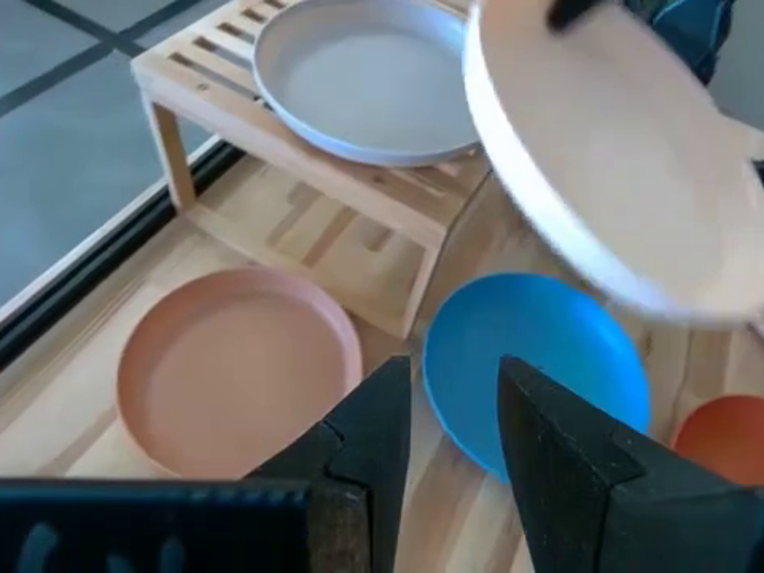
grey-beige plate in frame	1
